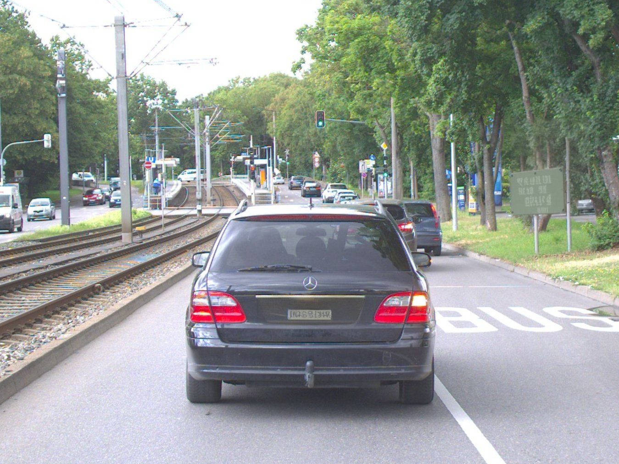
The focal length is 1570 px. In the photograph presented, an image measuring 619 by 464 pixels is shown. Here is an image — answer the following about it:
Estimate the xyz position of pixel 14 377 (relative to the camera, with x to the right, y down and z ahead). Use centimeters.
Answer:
(-224, 110, 1197)

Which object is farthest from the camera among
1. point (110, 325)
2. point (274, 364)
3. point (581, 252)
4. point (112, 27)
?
point (112, 27)

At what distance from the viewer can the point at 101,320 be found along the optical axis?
702 inches

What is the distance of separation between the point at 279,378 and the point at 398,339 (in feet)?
2.68

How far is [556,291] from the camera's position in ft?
83.8

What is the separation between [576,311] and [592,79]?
36.1 feet

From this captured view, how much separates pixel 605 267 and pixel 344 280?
61.3ft

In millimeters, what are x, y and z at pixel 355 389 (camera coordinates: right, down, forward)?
(301, 1019, 10269)

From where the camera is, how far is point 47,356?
1370cm

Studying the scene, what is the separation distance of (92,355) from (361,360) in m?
5.41

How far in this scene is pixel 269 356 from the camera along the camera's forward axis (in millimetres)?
10155

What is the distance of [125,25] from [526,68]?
15226 mm

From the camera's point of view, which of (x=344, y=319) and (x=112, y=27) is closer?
(x=344, y=319)

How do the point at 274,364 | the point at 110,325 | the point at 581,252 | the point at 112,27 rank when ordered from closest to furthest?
the point at 274,364, the point at 110,325, the point at 581,252, the point at 112,27

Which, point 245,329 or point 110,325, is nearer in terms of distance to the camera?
point 245,329

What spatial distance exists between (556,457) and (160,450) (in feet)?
7.85

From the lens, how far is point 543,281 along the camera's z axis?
2834 cm

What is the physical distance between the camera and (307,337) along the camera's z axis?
33.6 feet

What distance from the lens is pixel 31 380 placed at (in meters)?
12.3

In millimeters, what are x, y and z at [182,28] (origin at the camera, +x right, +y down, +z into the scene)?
(-4163, -6631, 51482)

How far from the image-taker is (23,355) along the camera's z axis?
13.9 meters

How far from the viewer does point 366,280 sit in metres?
10.3

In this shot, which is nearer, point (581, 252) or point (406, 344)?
point (406, 344)
